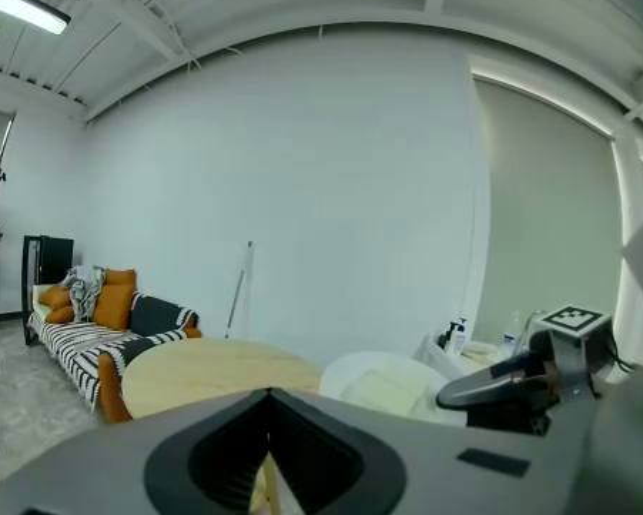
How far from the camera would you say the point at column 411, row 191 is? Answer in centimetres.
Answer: 109.3 cm.
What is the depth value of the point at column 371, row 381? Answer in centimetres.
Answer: 22.2 cm.
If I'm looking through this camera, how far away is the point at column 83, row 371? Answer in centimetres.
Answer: 57.4 cm.
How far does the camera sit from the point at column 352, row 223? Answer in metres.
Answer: 1.124 m.
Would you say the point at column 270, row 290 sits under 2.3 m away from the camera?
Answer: Yes.
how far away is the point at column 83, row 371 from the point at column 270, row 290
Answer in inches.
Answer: 45.0 in.
